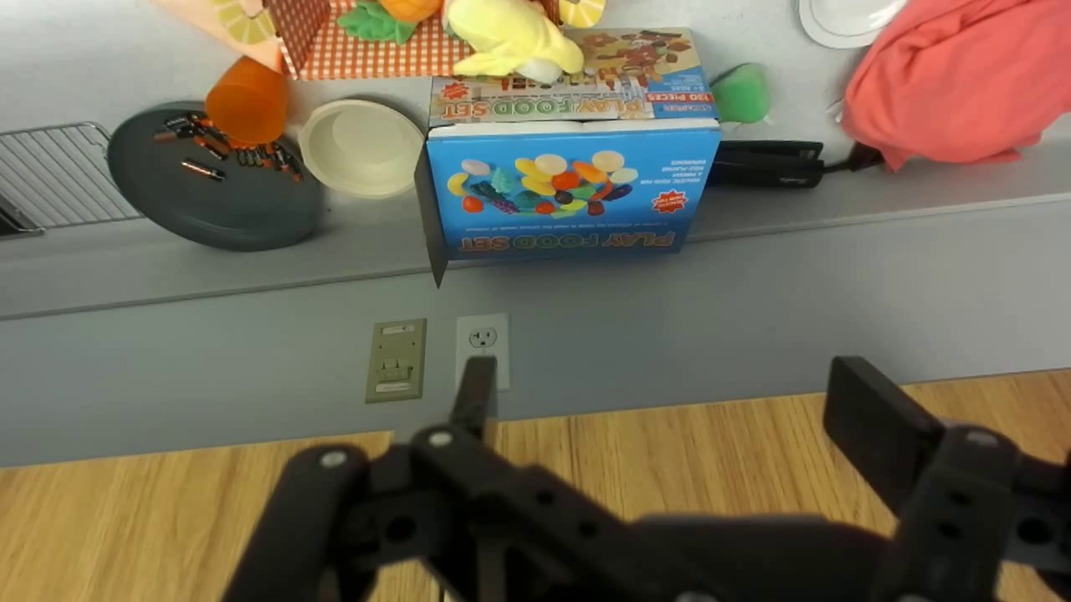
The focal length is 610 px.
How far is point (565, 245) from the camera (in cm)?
70.5
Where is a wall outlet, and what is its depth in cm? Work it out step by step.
Position in the image: (481, 329)
Edges: (456, 352), (508, 352)
Span in pixels = 508 - 456 = 52 px
Real span ≈ 6.5 cm
Depth = focal length · real span / span in pixels = 610 · 6.5 / 52 = 76.2 cm
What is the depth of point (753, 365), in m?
0.71
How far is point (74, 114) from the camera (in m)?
0.72
